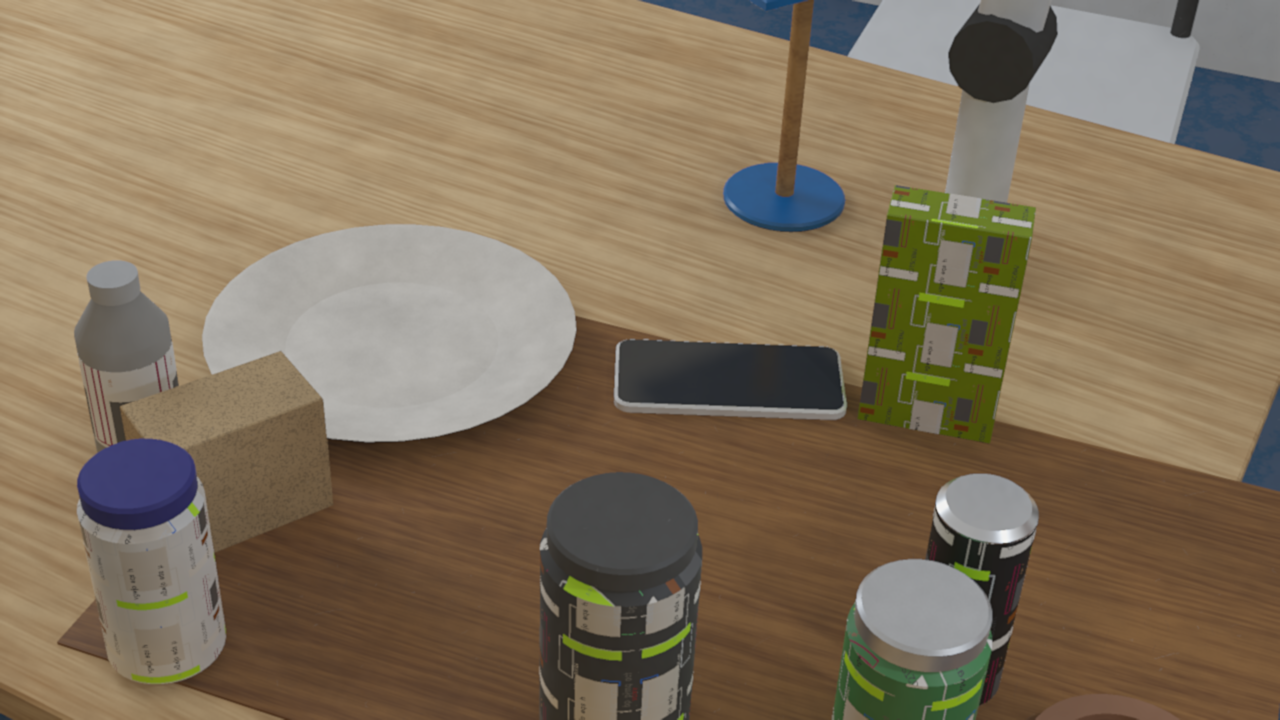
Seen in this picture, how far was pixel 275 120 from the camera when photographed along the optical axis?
4.808 ft

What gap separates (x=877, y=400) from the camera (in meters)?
1.15

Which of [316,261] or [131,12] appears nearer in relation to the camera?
[316,261]

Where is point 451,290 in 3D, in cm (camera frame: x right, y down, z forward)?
(-13.8, -5.1, 126.2)

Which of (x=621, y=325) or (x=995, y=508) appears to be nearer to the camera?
(x=995, y=508)

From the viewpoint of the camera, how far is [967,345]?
1.11 meters

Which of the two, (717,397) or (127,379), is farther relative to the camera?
(717,397)

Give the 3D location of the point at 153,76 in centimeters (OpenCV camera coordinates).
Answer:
(-42.8, -25.0, 152.0)

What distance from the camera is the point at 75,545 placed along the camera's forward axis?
1.04 m

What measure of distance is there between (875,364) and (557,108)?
19.05 inches

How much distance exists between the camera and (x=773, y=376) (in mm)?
1187

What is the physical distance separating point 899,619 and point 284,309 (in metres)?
0.57

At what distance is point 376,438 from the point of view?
43.31 inches

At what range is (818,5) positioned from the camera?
3.50m

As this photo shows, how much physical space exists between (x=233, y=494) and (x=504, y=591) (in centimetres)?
17.1

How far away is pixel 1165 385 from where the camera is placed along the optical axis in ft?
3.98

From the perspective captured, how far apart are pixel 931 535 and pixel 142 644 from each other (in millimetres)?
426
